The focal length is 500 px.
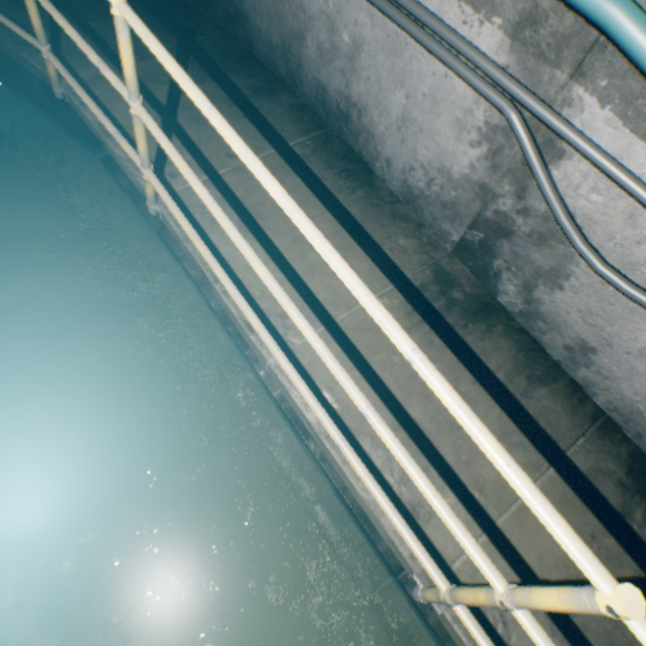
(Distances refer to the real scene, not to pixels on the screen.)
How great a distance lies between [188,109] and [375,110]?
1319mm

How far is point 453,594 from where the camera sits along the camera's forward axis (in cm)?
196

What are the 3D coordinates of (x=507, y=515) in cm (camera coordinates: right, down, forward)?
(87, 90, 248)

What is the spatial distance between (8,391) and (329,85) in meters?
2.96

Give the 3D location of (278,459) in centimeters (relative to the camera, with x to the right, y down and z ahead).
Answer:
(-29, 85, 326)

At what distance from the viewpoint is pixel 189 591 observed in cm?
297

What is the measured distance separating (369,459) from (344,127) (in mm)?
2209

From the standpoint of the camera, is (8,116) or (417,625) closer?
(417,625)

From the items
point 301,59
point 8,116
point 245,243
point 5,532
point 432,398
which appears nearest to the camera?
point 245,243

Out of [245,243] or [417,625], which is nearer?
[245,243]

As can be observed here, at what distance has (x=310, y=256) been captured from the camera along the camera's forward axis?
9.67 ft

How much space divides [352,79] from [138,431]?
2672 millimetres

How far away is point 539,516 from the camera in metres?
1.25

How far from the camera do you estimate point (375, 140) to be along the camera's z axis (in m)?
3.18

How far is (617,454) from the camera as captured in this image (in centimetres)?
273

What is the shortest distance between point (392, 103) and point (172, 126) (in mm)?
1480

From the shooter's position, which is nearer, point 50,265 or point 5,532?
point 5,532

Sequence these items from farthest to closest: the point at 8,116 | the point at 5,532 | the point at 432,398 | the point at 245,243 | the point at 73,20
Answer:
1. the point at 8,116
2. the point at 73,20
3. the point at 5,532
4. the point at 432,398
5. the point at 245,243

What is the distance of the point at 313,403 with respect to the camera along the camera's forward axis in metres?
2.26

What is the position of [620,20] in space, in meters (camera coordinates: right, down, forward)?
(1.01, -1.03, 1.63)

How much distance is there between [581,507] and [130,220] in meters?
3.51

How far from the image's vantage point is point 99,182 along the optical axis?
3.95 metres

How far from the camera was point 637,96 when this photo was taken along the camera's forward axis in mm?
1853
